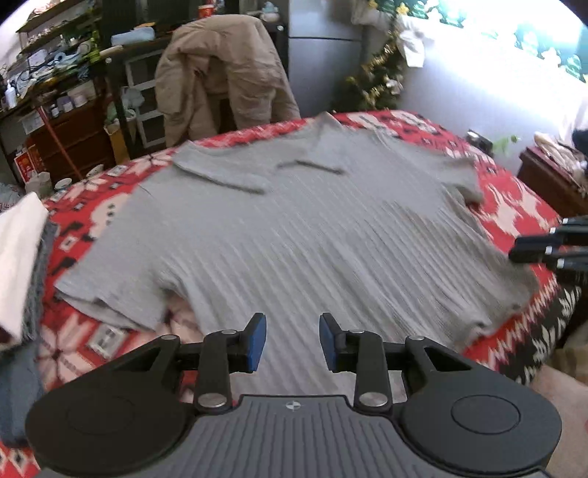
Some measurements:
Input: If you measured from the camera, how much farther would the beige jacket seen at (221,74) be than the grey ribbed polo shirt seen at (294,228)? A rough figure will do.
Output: That's about 573 mm.
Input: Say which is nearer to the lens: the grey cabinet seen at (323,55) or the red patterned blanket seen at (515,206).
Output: The closer one is the red patterned blanket.
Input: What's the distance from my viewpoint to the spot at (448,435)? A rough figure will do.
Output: Estimated at 40 mm.
